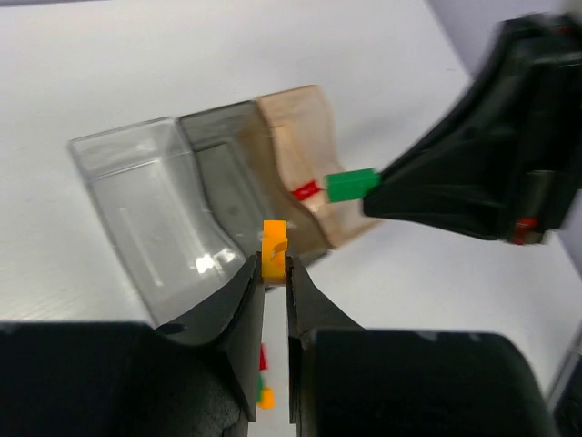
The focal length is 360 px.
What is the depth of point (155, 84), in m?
0.358
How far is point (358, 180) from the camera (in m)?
0.216
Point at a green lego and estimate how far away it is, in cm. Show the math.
Pixel: (346, 186)
Opposite edges: (327, 189), (379, 181)
Size in the image = √((379 - 327)² + (189 - 181)²) = 53 px
Actual size ≈ 3.2 cm
Depth = focal length · actual size / size in the image = 360 · 3.2 / 53 = 21.7 cm
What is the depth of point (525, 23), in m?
0.158
